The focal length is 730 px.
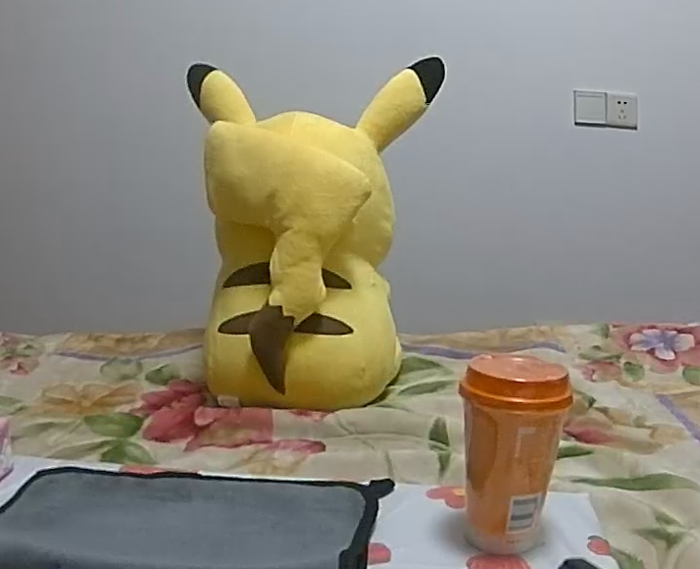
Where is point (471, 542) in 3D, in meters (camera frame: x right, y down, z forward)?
(0.092, 0.189, 0.511)

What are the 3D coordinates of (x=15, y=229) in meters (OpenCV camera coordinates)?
(-0.943, -0.182, 1.911)

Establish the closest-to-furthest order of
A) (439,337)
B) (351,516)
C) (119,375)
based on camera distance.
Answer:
(351,516)
(119,375)
(439,337)

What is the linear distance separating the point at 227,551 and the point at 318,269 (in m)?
0.395

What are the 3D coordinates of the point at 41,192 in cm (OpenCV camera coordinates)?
(-84.9, -27.7, 189.0)

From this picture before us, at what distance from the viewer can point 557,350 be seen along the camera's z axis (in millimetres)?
1036

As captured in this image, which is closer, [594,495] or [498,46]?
[594,495]

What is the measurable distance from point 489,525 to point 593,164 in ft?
4.792

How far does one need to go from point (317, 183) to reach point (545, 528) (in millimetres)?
443

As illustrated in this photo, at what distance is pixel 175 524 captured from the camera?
20.38 inches

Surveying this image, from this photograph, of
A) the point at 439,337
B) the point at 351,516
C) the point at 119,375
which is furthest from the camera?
the point at 439,337

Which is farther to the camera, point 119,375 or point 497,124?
point 497,124

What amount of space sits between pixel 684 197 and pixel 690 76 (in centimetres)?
32.5

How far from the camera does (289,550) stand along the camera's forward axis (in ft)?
1.547

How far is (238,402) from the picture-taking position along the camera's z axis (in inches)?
33.27

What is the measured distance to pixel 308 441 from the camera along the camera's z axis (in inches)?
30.31

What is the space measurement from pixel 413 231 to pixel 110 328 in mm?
866

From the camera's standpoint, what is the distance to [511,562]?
0.486 m

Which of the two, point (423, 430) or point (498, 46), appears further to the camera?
point (498, 46)

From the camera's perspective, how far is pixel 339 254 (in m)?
0.877

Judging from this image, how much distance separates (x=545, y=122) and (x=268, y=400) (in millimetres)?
1236

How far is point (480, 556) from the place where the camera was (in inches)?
19.42

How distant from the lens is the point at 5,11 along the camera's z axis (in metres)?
1.804
